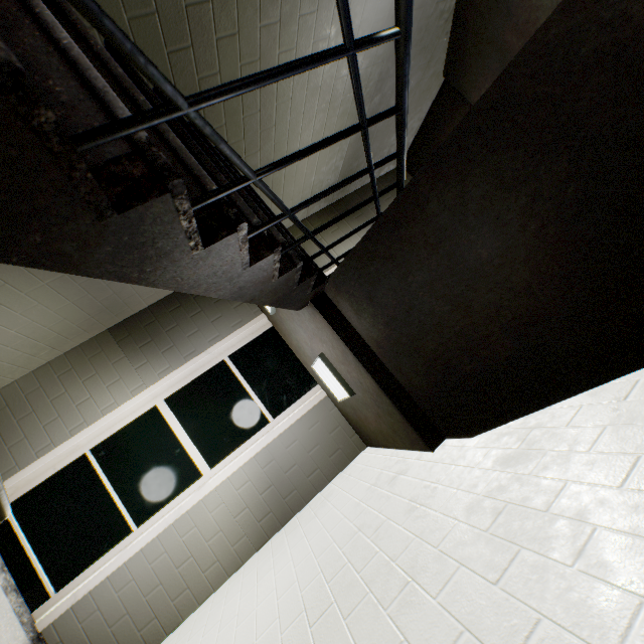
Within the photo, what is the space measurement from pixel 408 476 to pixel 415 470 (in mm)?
68

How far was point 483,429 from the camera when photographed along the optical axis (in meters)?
2.11

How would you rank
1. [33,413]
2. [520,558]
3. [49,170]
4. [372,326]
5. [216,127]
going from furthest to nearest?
[33,413] → [216,127] → [372,326] → [520,558] → [49,170]

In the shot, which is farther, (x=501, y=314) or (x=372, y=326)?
(x=372, y=326)

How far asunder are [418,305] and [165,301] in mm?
3241

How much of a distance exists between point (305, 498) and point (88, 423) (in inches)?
98.1

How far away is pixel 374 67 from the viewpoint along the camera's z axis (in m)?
3.20

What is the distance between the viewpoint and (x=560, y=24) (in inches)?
53.4

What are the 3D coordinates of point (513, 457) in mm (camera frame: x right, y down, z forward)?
(987, 697, 1658)

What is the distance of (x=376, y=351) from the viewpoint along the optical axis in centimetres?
256

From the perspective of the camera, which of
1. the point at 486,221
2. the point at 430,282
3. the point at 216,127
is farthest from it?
the point at 216,127

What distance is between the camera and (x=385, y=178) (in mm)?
5402

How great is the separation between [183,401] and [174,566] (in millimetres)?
1617

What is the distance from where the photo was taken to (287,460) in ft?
12.1

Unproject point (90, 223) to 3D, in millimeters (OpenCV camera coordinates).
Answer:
(-528, -223, 733)

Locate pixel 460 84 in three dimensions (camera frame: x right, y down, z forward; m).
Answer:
(1.70, -2.93, 3.97)

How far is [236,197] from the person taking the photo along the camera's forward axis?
152cm

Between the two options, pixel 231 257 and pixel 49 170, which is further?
pixel 231 257

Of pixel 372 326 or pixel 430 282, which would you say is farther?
pixel 372 326

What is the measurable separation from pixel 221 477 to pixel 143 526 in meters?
0.92

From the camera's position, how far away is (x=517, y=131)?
5.07ft

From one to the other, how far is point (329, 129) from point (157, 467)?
4194 millimetres

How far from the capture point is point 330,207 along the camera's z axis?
4.99 meters
